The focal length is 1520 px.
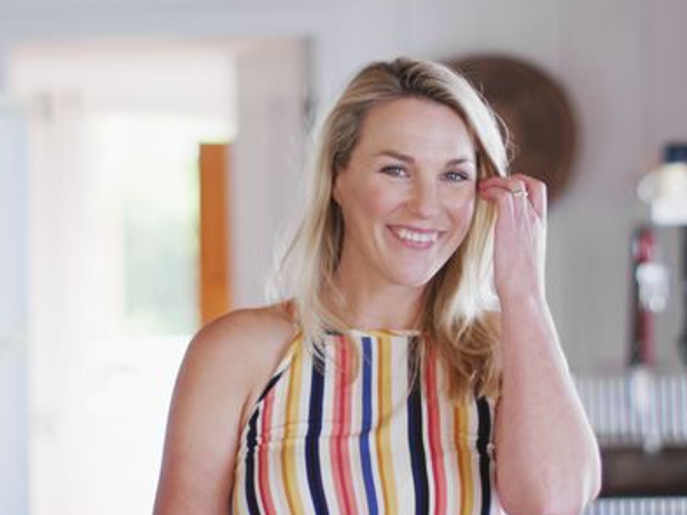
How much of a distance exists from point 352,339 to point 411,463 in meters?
0.15

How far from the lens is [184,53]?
4873mm

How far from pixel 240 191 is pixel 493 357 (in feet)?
10.8

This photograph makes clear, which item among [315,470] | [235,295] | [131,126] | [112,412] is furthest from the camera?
[131,126]

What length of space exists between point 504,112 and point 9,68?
1.41 m

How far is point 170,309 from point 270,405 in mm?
9438

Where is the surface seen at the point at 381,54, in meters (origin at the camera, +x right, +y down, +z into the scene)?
(0.11, -0.56, 4.19)

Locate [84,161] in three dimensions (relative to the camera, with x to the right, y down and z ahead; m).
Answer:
(-1.23, -0.46, 7.25)

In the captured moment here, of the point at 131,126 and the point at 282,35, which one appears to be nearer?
the point at 282,35

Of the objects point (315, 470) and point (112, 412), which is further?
point (112, 412)

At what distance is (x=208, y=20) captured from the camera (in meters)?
4.22

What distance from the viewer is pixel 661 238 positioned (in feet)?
13.4

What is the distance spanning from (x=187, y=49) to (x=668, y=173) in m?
1.69

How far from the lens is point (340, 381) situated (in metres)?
1.48

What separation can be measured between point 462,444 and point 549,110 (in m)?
2.73

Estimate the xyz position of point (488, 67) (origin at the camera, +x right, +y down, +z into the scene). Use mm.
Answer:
(395, -519, 4114)

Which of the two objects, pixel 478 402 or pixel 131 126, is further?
pixel 131 126

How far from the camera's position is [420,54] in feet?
13.8

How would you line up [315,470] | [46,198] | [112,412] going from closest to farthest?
[315,470] → [46,198] → [112,412]

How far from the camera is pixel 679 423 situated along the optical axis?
3582mm

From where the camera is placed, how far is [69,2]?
14.0 feet

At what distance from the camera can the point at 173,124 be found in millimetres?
10448

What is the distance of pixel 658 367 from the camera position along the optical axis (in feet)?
13.3
